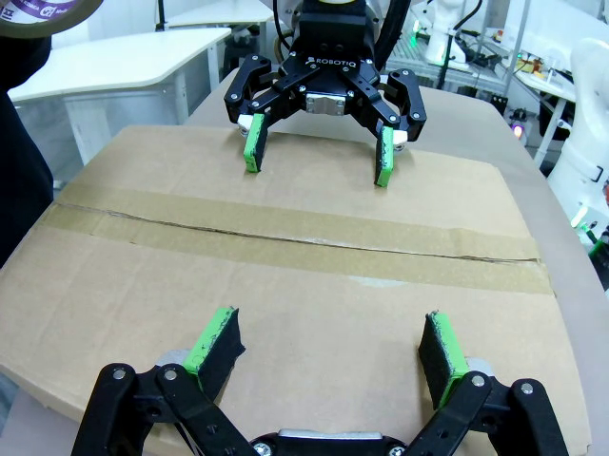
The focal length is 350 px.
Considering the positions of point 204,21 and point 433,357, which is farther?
point 204,21

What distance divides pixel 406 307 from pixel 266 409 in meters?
0.085

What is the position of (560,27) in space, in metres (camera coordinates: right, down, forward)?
(1.271, -1.024, 1.137)

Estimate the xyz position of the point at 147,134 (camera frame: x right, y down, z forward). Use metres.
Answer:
(-0.143, -0.091, 0.285)

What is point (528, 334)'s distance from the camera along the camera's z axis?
0.478 feet

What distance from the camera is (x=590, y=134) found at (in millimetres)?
433

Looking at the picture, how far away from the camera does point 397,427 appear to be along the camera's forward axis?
0.385ft

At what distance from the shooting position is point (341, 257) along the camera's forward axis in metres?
0.188

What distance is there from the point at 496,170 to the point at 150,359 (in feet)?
0.946

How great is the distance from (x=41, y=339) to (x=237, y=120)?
196 millimetres

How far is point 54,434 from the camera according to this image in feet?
0.591

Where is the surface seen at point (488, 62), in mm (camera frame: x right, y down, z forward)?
(974, -906, 1489)

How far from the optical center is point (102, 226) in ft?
0.649

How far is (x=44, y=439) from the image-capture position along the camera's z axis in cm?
17.5

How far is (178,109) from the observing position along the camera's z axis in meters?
0.921

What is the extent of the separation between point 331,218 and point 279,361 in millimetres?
99

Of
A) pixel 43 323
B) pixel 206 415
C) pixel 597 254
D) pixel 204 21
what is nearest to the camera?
pixel 206 415

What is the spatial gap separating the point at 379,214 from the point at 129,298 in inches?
6.06

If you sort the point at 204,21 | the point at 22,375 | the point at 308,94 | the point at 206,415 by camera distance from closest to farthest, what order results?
the point at 206,415 < the point at 22,375 < the point at 308,94 < the point at 204,21

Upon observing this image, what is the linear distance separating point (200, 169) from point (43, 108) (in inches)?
45.63

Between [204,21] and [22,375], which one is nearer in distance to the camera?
[22,375]

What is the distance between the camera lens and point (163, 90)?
2.879 ft

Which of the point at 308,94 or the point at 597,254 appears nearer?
the point at 308,94
